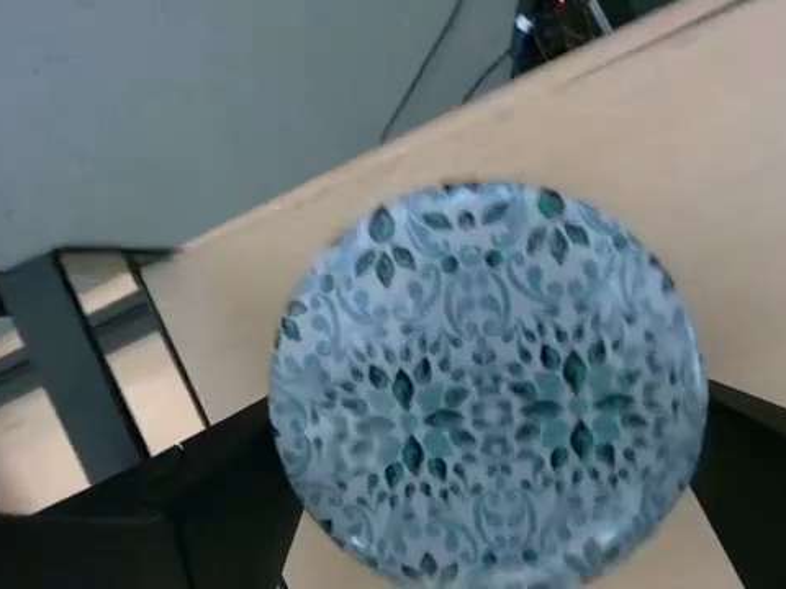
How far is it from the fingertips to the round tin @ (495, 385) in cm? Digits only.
3.4
